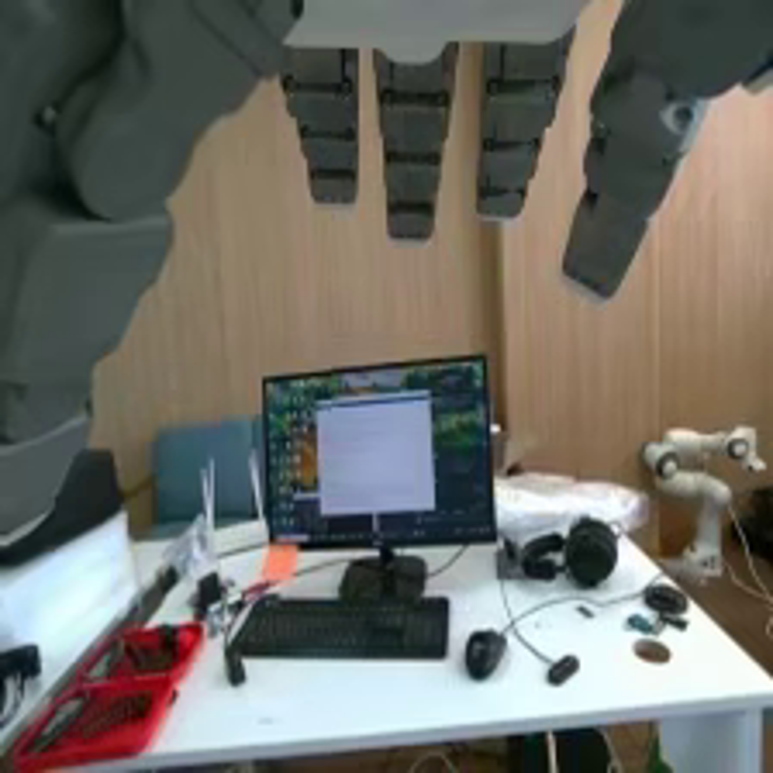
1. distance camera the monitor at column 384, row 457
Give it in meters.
Approximately 1.097 m.
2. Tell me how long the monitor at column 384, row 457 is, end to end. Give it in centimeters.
Approximately 52.9 cm.
